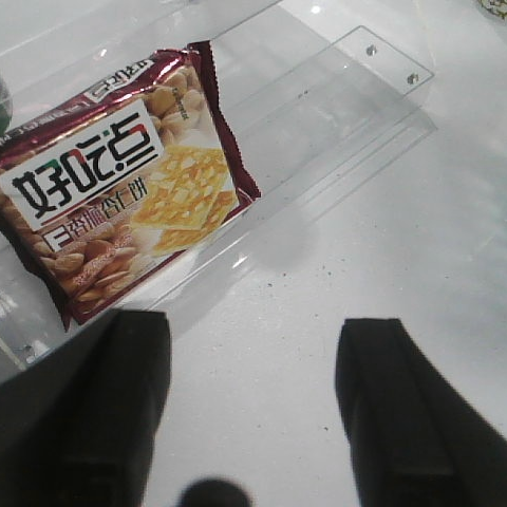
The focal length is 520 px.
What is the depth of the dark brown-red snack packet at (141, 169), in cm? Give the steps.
Physical span ≈ 13.4 cm
Endpoints: (14, 246), (224, 120)
Span in pixels = √((224 − 14)² + (246 − 120)²) = 245 px
Distance from the camera = focal length × physical span ÷ span in pixels = 520 × 13.4 ÷ 245 = 28.4 cm
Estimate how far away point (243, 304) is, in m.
0.339
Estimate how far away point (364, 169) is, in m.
0.395
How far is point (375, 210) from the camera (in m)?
0.375
